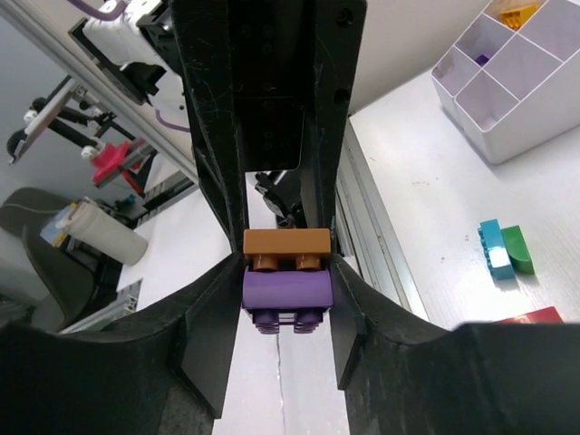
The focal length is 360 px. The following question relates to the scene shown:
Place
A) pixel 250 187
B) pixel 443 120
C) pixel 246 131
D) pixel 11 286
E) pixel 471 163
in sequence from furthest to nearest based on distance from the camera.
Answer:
pixel 11 286, pixel 250 187, pixel 443 120, pixel 471 163, pixel 246 131

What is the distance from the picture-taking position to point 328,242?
130mm

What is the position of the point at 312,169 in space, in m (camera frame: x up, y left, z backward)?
(0.021, -0.007, -0.165)

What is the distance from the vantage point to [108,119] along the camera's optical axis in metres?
1.290

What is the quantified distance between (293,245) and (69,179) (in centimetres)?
291.2

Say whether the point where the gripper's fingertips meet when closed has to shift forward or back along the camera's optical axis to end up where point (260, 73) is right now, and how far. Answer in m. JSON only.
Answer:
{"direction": "forward", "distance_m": 0.022}

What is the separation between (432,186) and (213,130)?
455mm

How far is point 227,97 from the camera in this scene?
0.492 feet

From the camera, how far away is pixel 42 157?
2377 mm

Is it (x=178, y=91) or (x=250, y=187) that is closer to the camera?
(x=178, y=91)

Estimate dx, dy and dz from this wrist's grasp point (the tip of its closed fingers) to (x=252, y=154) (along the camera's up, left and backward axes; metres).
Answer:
(0.054, 0.020, -0.055)

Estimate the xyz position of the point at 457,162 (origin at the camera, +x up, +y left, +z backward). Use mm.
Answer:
(80, -241, -537)

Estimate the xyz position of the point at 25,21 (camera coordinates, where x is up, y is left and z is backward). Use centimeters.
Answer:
(31.9, 44.8, -58.0)

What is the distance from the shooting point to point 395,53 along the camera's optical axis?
72.7 cm

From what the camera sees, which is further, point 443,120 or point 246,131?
point 443,120

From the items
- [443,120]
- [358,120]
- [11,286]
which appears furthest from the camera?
[11,286]

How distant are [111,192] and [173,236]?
84.07 inches

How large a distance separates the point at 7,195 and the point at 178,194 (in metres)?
2.081

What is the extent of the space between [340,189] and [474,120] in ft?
0.796

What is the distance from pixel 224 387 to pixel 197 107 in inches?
4.28

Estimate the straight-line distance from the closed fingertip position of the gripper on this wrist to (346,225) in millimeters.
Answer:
451

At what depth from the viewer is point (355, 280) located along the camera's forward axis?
0.355 ft

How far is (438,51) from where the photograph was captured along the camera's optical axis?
2.394 ft

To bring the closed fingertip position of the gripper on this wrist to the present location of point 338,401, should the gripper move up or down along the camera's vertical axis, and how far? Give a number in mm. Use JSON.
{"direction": "down", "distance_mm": 206}

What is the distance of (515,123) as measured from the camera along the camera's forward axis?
1.445ft

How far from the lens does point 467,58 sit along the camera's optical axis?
526 millimetres

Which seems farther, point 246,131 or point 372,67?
point 372,67
